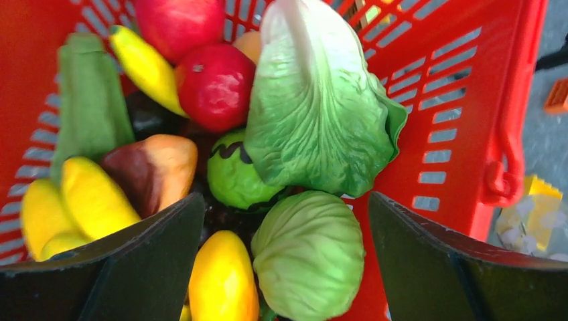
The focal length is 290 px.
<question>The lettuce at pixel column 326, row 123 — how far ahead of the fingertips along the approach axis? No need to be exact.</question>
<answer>approximately 0.08 m</answer>
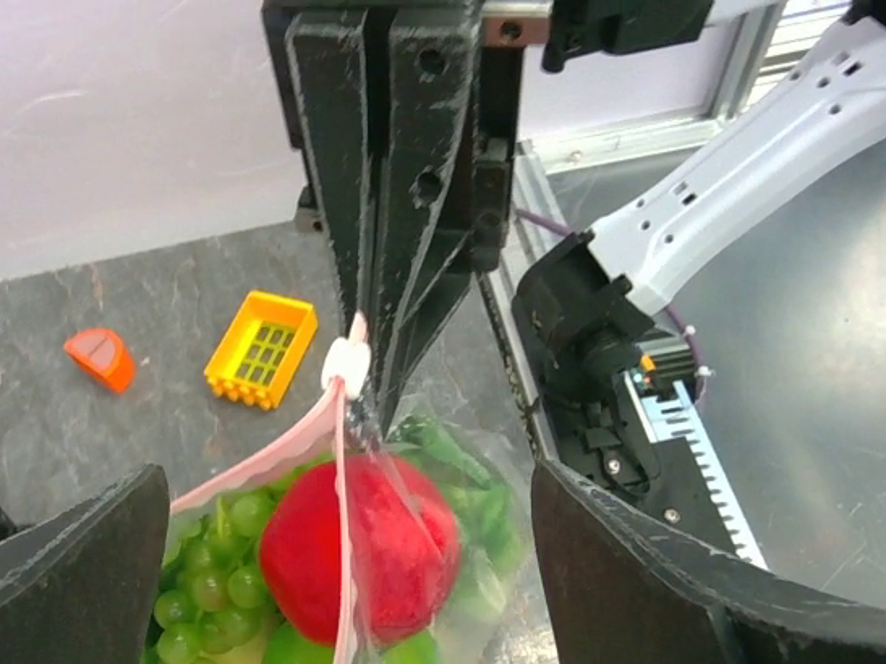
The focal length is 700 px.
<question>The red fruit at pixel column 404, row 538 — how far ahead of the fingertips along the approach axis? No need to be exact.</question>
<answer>approximately 0.03 m</answer>
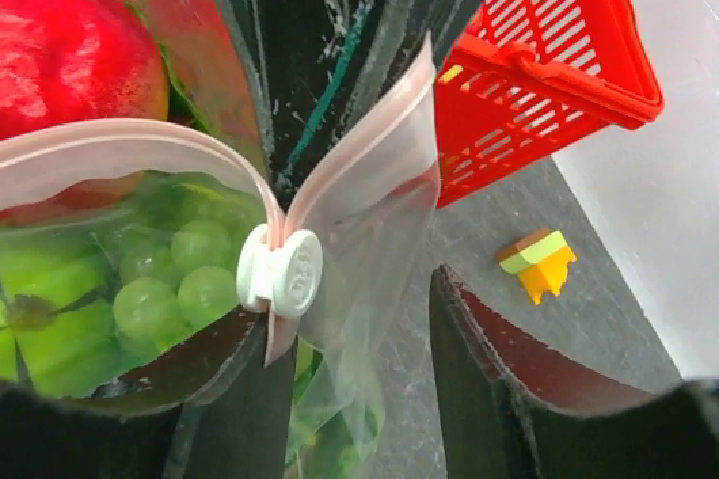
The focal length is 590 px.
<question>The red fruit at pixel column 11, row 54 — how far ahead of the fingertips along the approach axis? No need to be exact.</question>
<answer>approximately 0.04 m</answer>
